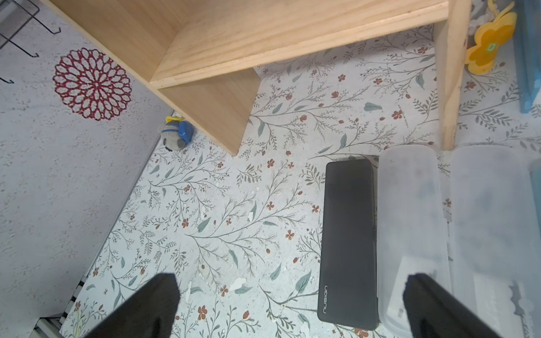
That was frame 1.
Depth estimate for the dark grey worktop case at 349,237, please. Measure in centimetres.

32.3cm

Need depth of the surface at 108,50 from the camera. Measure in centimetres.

32.5cm

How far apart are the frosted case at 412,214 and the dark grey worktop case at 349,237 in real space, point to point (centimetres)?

8.6cm

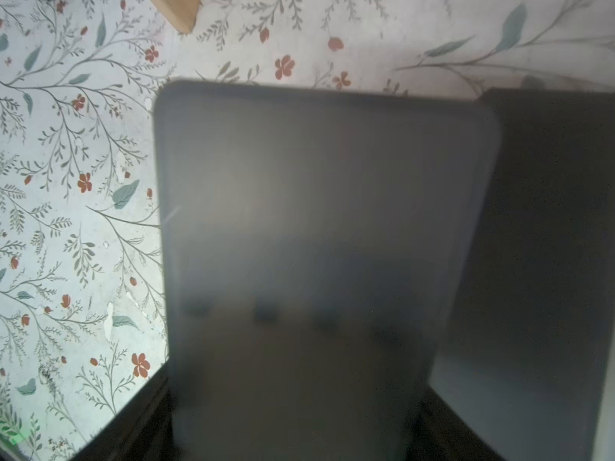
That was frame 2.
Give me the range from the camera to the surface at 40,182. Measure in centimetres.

23.6cm

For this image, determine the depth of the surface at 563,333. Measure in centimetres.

14.0cm

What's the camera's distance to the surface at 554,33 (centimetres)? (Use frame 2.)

16.0cm

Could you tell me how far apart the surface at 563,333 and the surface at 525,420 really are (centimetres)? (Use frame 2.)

4.5cm

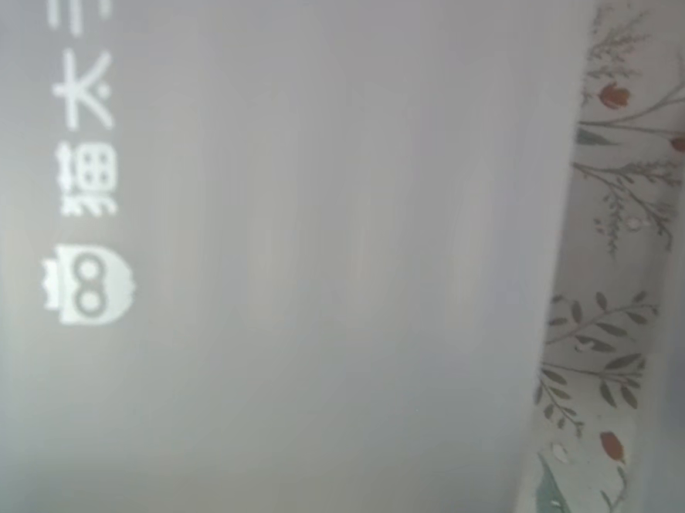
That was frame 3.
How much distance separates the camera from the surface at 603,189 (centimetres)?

24.1cm

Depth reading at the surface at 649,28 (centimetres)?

25.3cm

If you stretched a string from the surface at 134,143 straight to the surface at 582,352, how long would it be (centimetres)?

21.1cm

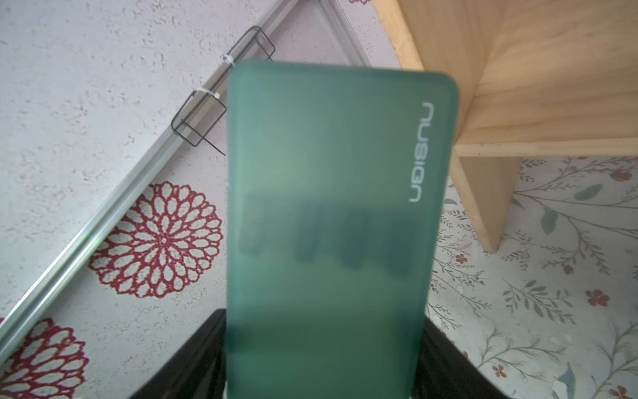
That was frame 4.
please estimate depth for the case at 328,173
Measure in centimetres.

7.0cm

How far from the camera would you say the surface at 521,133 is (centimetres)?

16.2cm

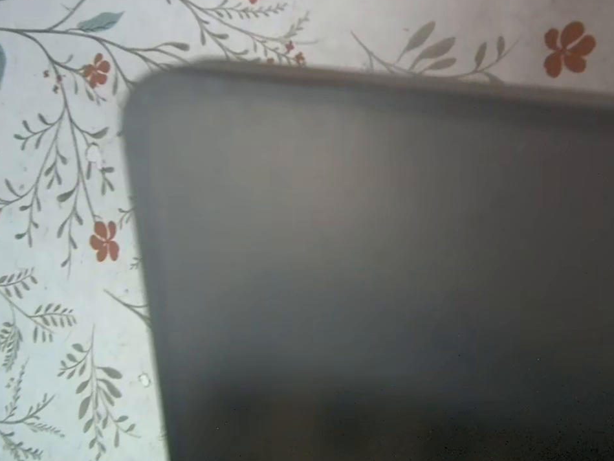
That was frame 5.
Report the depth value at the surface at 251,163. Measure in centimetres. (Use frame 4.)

6.9cm

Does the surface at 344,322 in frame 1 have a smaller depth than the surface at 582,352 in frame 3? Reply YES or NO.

NO

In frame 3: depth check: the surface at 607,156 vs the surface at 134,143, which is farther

the surface at 607,156

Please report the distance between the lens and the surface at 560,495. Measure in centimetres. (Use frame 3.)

21.9cm

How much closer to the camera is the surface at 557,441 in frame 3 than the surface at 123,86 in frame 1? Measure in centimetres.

50.0cm

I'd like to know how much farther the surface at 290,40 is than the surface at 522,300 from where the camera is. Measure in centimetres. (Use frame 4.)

23.1cm

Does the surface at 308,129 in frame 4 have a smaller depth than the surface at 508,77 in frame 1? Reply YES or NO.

YES

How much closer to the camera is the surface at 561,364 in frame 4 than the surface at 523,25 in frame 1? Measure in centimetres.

5.9cm

